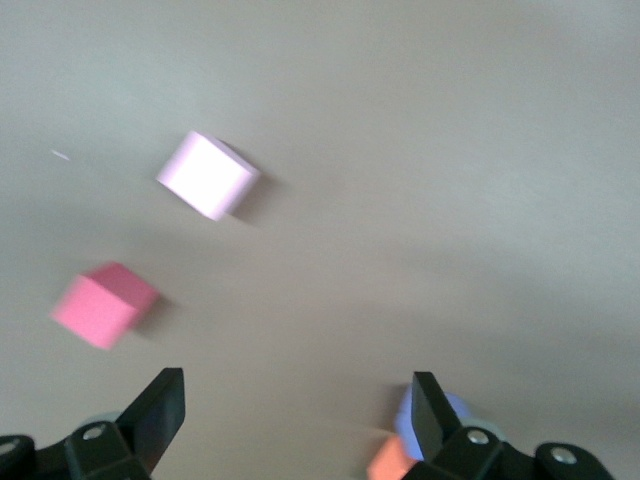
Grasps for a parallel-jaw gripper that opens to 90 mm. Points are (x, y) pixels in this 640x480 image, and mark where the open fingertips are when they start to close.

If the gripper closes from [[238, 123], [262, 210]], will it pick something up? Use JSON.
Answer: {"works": false, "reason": "slips"}

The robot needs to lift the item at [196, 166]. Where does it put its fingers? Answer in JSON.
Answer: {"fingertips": [[185, 203], [234, 141]]}

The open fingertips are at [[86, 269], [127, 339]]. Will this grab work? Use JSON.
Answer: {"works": true}

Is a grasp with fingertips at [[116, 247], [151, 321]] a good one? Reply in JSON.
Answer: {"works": false, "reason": "slips"}

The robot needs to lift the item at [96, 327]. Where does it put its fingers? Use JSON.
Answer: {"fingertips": [[88, 267], [125, 339]]}

